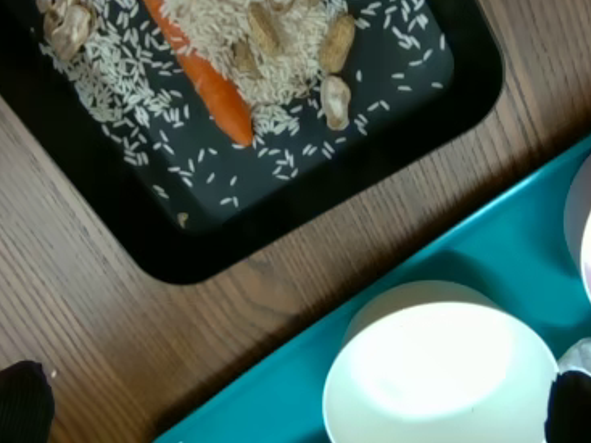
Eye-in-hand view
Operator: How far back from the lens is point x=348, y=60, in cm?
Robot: 24.7 centimeters
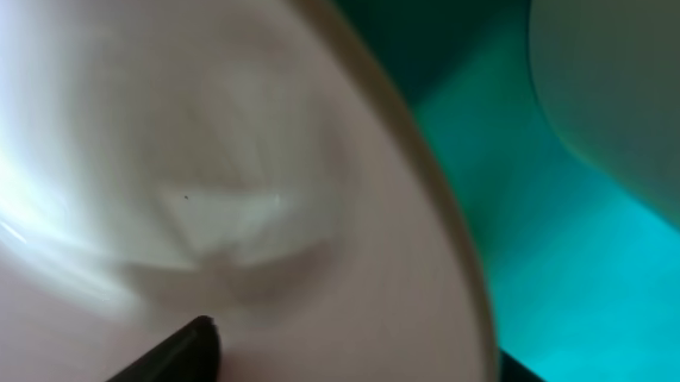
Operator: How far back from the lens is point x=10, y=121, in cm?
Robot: 8.5 centimeters
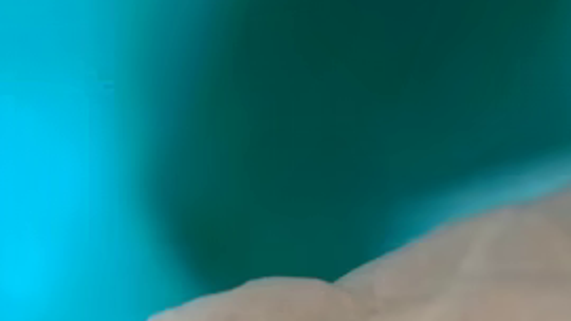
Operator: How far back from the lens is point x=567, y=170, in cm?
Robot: 9.7 centimeters
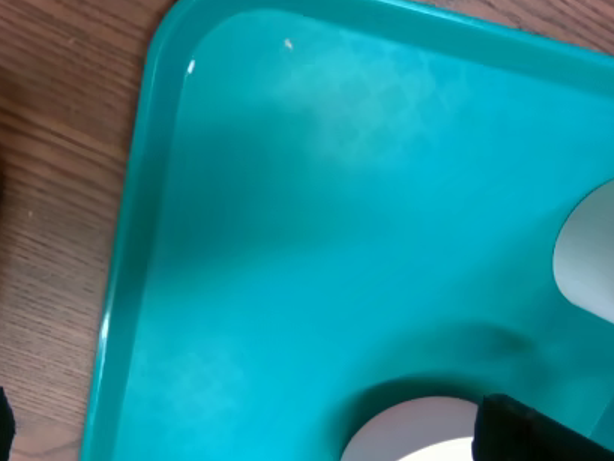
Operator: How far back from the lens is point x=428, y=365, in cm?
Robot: 27.5 centimeters
